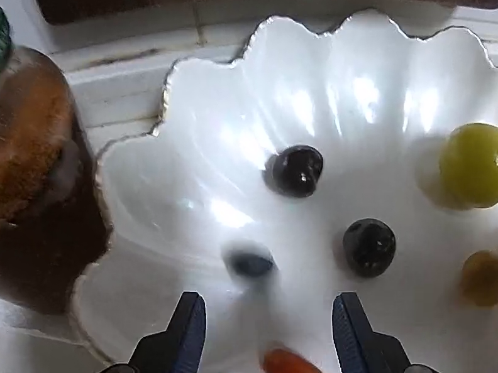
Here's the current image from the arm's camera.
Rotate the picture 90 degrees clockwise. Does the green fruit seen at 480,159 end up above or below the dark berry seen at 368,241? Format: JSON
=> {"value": "below"}
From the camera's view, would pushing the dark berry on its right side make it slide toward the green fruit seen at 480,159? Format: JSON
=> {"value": "no"}
